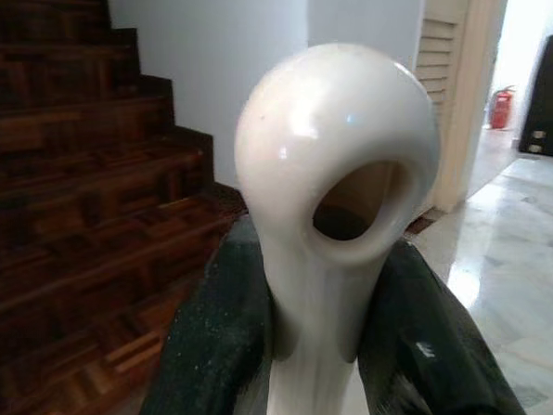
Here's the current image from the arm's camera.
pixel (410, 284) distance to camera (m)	0.069
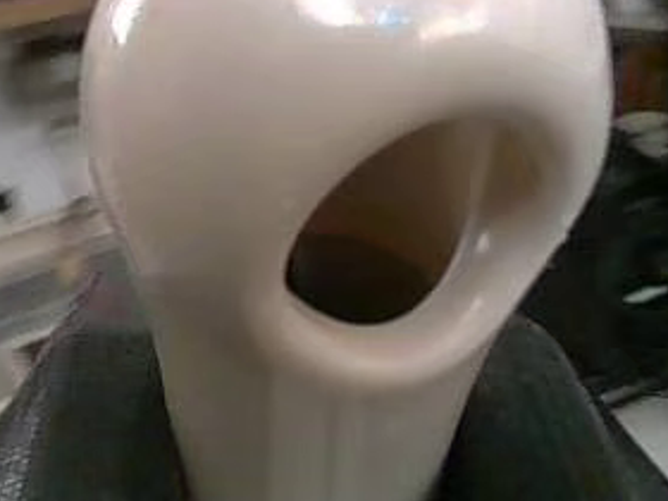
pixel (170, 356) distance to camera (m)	0.060
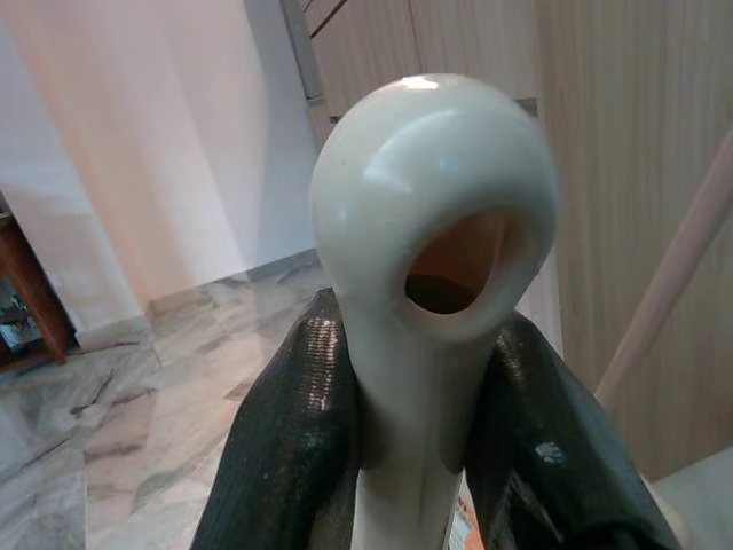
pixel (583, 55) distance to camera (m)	0.619
